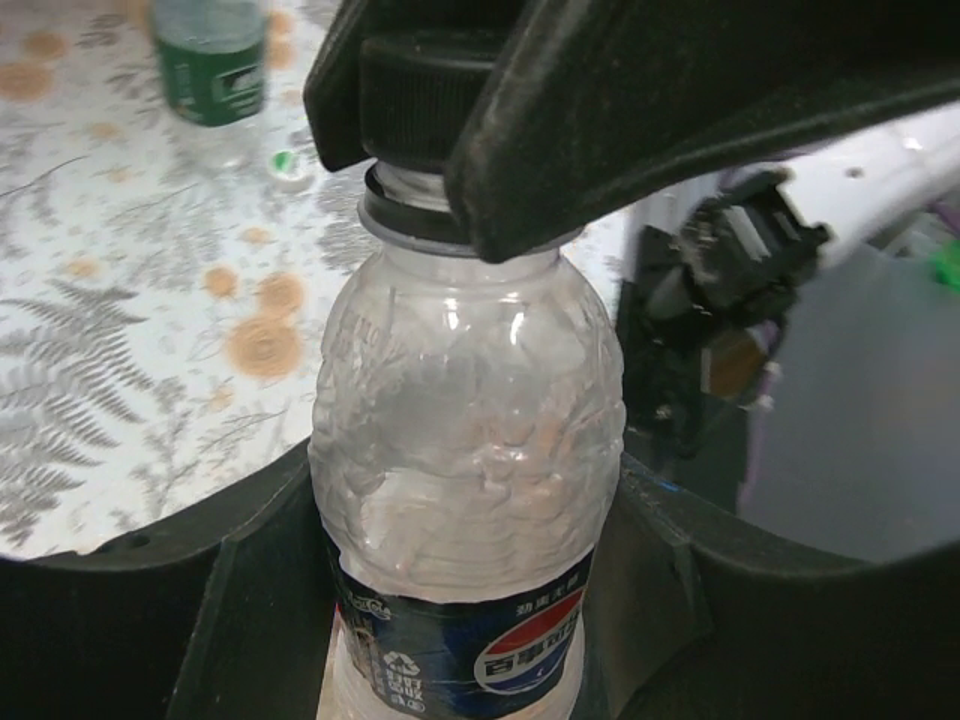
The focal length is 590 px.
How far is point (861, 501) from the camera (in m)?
0.48
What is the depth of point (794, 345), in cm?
53.6
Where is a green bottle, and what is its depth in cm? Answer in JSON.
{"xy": [212, 62], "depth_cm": 34.4}
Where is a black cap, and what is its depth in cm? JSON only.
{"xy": [422, 90], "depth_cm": 6.8}
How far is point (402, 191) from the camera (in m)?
0.08
